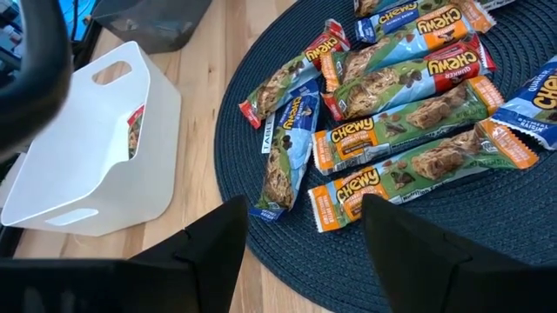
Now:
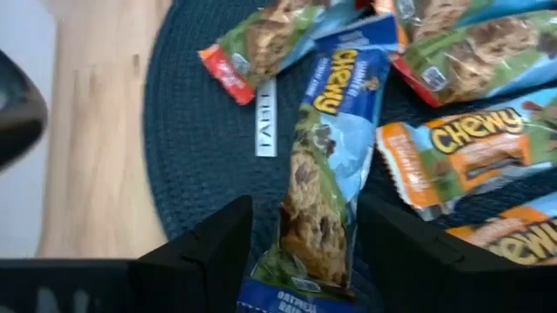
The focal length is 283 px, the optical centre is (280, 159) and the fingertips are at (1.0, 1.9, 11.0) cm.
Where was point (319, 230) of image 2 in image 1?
[276, 180]
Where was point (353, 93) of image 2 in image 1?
[297, 118]
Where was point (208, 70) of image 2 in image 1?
[243, 113]
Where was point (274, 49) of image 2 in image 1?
[270, 100]
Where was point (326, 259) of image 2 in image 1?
[278, 191]
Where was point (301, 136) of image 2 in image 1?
[274, 141]
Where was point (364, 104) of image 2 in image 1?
[304, 123]
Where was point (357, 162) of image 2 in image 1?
[302, 150]
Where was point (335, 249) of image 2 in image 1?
[282, 187]
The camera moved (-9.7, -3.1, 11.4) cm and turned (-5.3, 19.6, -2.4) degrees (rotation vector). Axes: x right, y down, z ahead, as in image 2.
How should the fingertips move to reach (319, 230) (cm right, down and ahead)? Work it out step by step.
Same point in image 1: (276, 180)
Lens distortion: small
With the camera's turn undone = (276, 180) rotated by (5.3, -19.6, 2.4) degrees = (174, 152)
Shift in x = 174 − 319 = -145 px
Pixels from centre = 174 − 280 = -106 px
Depth = (focal length × move right − pixels from centre × move ahead) / shift = (283 × (-9.7) − (-106) × 11.4) / (-145) = (-2745.1 − (-1208.4)) / (-145) = -1536.7 / (-145) = 10.6 cm
Right of the camera = (x − centre x) × depth / focal length = (319 − 280) × 10.6 / 283 = 1.5 cm
Down from the camera = (y − centre y) × depth / focal length = (230 − 159) × 10.6 / 283 = 2.7 cm
From the fingertips = (right, down, depth) − fingertips = (1.5, 2.7, 10.6) − (1.0, 1.9, 11.0) = (0.5, 0.8, -0.4) cm
Between the fingers? yes
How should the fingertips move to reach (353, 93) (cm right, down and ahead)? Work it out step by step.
Same point in image 1: (297, 118)
Lens distortion: small
With the camera's turn undone = (297, 118) rotated by (5.3, -19.6, 2.4) degrees = (200, 87)
Shift in x = 200 − 353 = -153 px
Pixels from centre = 200 − 280 = -80 px
Depth = (focal length × move right − pixels from centre × move ahead) / shift = (283 × (-9.7) − (-80) × 11.4) / (-153) = (-2745.1 − (-912)) / (-153) = -1833.1 / (-153) = 12.0 cm
Right of the camera = (x − centre x) × depth / focal length = (353 − 280) × 12.0 / 283 = 3.1 cm
Down from the camera = (y − centre y) × depth / focal length = (93 − 159) × 12.0 / 283 = -2.8 cm
From the fingertips = (right, down, depth) − fingertips = (3.1, -2.8, 12.0) − (1.0, 1.9, 11.0) = (2.1, -4.7, 1.0) cm
Between the fingers? no
